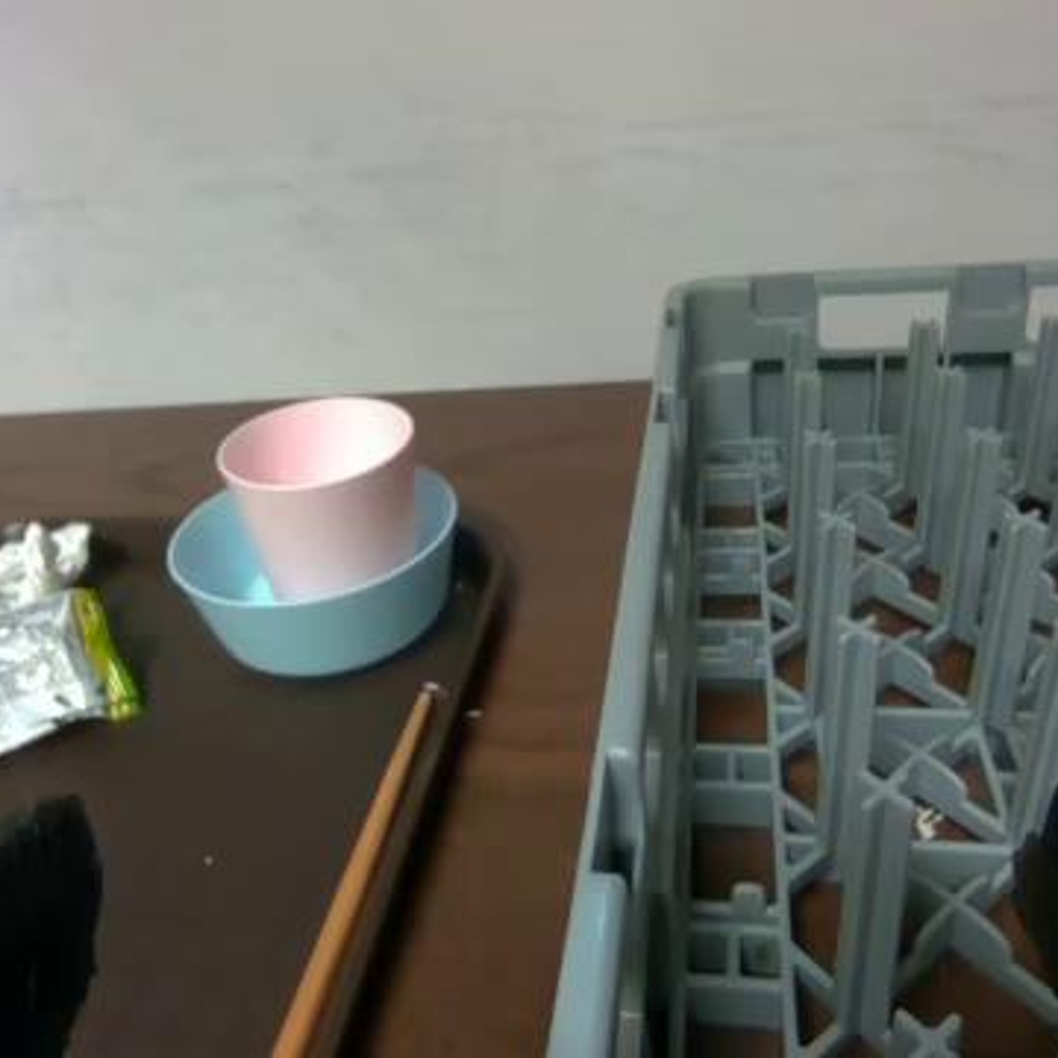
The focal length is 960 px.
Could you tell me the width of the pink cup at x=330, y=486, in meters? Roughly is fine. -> Probably around 0.07 m.
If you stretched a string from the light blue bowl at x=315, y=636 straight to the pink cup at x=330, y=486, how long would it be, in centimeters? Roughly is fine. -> About 6 cm.
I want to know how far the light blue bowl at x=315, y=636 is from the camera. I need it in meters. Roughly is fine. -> About 0.36 m from the camera.
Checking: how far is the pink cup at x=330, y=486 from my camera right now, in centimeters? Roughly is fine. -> It's 34 cm away.
